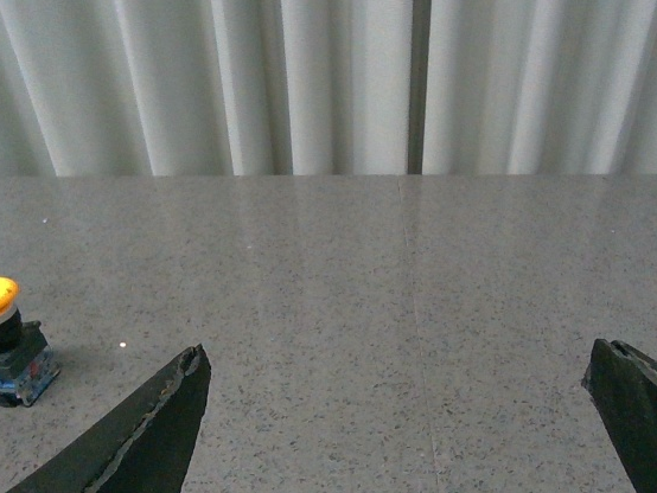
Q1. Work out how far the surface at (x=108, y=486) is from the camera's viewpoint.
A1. I'd estimate 6.6cm.

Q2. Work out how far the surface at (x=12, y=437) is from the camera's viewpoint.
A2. I'd estimate 28.7cm.

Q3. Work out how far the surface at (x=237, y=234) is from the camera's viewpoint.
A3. I'd estimate 51.4cm.

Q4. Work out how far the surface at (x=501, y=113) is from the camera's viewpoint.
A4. I'd estimate 63.2cm.

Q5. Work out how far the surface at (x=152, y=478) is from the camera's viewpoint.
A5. I'd estimate 7.7cm.

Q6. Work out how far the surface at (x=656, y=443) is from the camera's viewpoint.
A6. I'd estimate 7.9cm.

